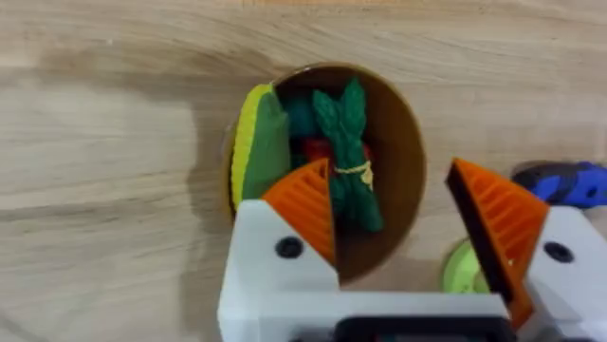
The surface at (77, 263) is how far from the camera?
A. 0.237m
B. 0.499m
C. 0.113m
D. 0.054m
A. 0.237m
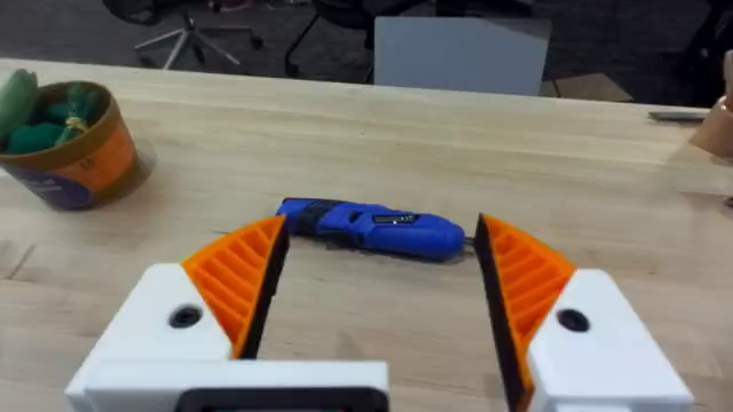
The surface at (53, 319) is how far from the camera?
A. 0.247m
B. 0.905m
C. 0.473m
C. 0.473m
